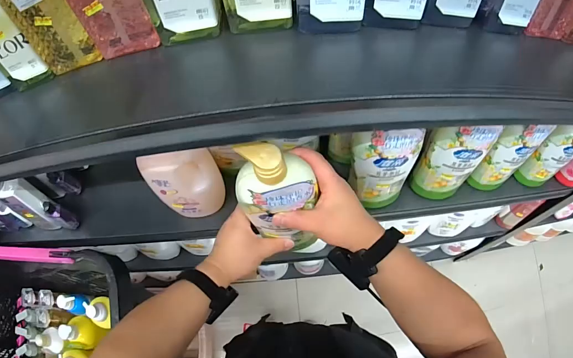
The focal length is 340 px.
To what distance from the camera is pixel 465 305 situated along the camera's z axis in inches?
13.74

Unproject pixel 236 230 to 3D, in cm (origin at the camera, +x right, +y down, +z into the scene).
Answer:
(-6.9, 7.1, 46.6)

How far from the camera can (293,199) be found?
37.8 centimetres

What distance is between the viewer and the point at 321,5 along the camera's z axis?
300 mm

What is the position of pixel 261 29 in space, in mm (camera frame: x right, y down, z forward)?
(-28, -164, 348)

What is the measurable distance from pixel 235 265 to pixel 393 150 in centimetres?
26.1

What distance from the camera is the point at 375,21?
12.91 inches

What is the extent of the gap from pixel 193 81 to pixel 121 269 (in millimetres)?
353

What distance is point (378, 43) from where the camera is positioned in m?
0.351

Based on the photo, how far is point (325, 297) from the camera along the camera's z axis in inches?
51.51

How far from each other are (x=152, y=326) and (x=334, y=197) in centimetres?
26.9

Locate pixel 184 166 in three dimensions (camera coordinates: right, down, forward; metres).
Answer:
(-0.150, -0.018, 0.488)

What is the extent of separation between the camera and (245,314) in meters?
1.274

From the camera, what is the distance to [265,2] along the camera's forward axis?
30.4 cm

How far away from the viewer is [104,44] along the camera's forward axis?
33.2 cm

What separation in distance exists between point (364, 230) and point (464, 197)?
32.3 centimetres
